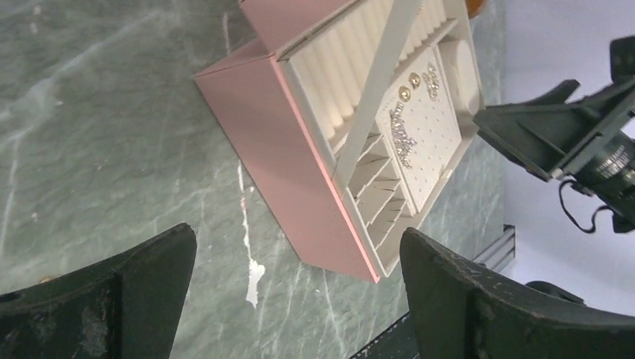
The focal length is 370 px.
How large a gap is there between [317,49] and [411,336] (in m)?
0.389

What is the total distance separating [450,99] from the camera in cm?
33.7

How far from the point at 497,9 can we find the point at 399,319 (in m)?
0.535

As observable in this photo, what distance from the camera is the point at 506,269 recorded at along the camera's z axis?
2.472ft

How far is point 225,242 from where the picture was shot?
0.262 meters

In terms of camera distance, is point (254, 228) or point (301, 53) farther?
point (254, 228)

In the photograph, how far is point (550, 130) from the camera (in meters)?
0.323

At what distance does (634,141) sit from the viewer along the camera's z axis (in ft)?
1.118

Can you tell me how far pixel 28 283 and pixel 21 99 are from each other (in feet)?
0.294

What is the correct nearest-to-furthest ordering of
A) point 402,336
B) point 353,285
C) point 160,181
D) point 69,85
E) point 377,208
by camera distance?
1. point 69,85
2. point 160,181
3. point 377,208
4. point 353,285
5. point 402,336

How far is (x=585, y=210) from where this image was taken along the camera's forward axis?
685mm

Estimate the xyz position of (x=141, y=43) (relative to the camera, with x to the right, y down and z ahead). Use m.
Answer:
(-0.101, -0.078, 0.214)

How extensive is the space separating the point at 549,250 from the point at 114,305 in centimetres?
83.3

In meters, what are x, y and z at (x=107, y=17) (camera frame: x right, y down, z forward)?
(-0.114, -0.088, 0.200)

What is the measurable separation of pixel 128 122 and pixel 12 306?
0.163m

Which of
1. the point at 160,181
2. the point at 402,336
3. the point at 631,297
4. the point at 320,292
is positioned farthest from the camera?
the point at 631,297

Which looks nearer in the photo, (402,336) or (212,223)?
(212,223)

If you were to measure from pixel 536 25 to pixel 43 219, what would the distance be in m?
0.804

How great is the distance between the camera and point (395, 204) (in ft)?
0.931

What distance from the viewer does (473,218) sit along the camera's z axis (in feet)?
1.984

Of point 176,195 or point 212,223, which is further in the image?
point 212,223

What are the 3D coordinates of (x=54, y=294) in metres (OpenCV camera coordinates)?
(-0.055, 0.024, 0.076)

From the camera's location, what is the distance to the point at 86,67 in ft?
0.635
